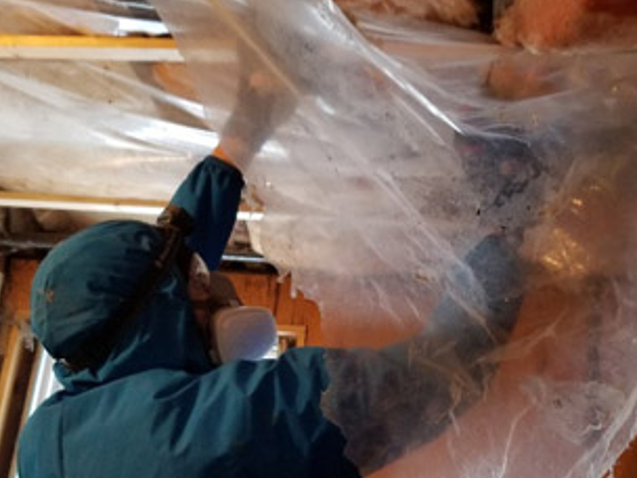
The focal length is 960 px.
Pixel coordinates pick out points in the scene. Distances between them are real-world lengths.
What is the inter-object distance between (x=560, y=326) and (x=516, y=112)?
28cm

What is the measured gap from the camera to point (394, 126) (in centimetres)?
115

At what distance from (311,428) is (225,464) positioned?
10 cm

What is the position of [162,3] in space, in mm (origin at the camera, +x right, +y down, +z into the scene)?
(-179, -272, 1130)

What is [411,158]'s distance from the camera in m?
1.15

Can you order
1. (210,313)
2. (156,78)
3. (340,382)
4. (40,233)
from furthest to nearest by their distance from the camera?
(40,233), (156,78), (210,313), (340,382)

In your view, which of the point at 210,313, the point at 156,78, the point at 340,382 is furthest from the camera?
the point at 156,78

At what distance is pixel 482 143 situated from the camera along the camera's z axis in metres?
1.17

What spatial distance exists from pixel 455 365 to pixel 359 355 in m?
0.11

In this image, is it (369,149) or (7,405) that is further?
(7,405)

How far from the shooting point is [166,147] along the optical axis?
1.82 metres

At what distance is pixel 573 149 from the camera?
115 centimetres

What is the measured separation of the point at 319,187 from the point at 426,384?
0.28m

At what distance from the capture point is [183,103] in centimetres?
164

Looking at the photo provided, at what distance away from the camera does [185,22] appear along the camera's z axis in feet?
3.71

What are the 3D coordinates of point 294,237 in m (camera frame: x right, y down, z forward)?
(-0.03, 0.00, 1.21)

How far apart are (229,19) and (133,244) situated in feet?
1.01

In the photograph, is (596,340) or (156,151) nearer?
(596,340)

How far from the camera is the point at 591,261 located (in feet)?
3.57

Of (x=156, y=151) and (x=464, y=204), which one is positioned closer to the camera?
(x=464, y=204)

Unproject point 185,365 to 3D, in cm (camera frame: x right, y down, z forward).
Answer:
(-16, 16, 121)

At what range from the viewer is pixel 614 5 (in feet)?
3.48

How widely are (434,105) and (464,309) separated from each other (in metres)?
0.26
